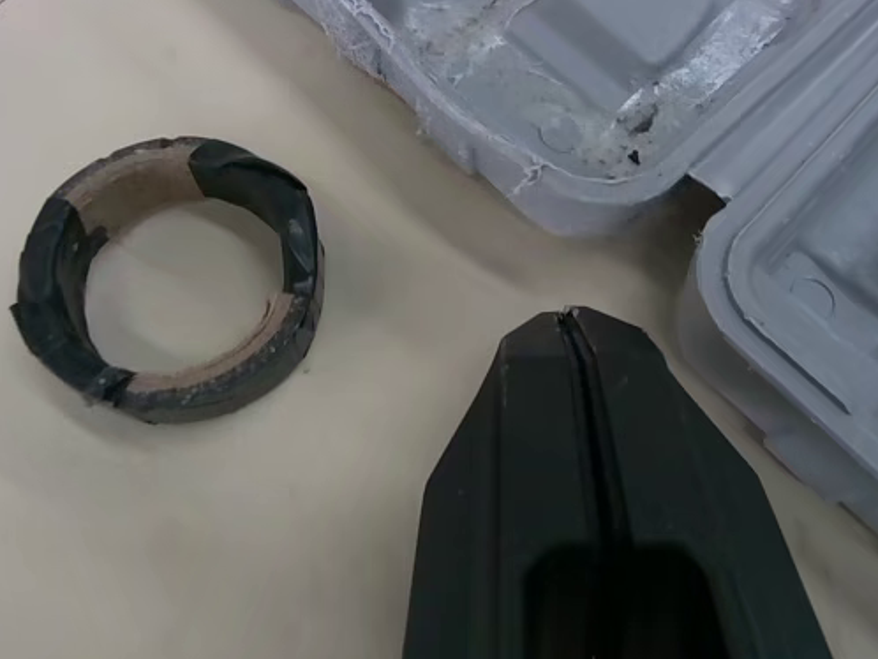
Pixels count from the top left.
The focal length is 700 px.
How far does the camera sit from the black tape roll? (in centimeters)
approximately 10.9 cm

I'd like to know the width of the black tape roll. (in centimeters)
approximately 4.6 cm

